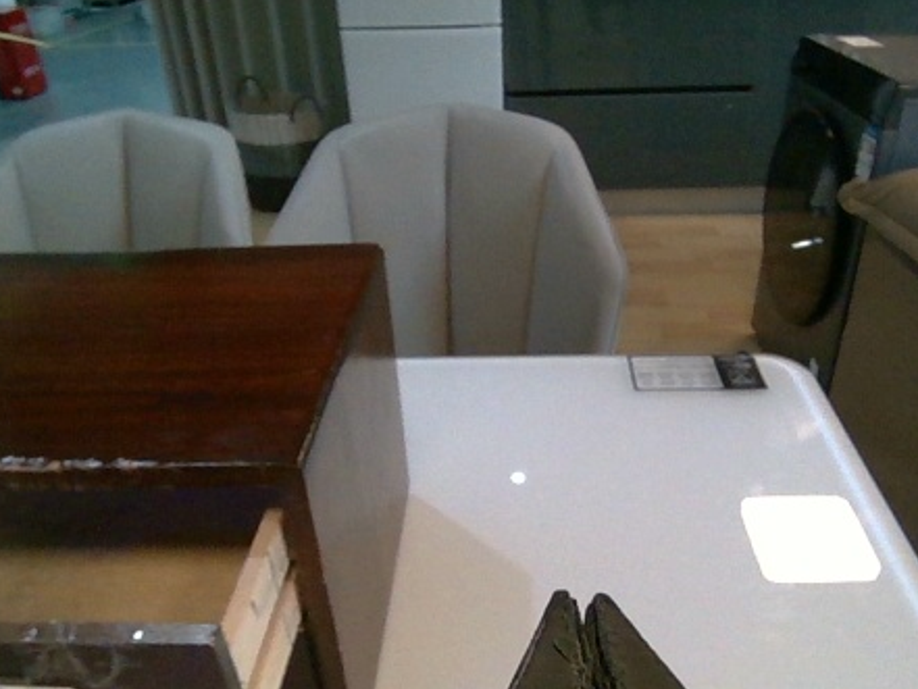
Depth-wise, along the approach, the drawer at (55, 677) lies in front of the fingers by 13.7 cm.
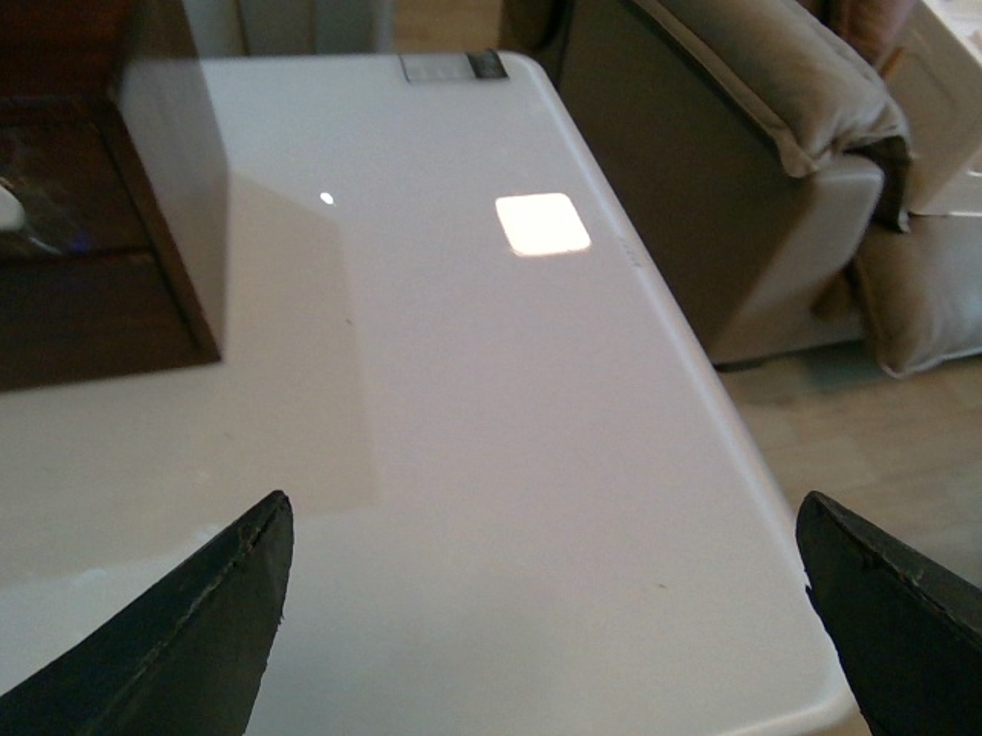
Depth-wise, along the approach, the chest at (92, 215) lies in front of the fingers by 25.0 cm.
